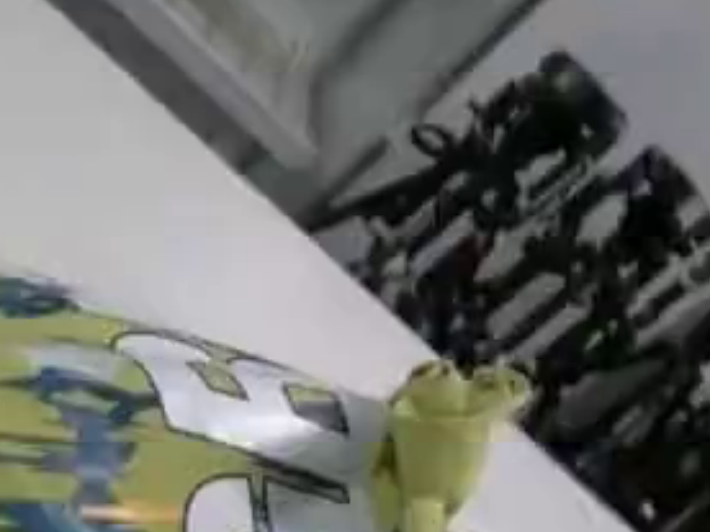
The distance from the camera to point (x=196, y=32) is 1.070 m.
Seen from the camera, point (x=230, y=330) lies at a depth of 0.431 m.
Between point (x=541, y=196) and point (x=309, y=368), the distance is 0.736 m.
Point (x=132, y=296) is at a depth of 0.383 m.
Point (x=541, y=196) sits 1.141 m from the camera.
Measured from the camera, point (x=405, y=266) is 1.255 m away.
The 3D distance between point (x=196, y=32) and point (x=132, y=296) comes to 0.754 m.
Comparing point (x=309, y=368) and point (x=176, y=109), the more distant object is point (x=176, y=109).
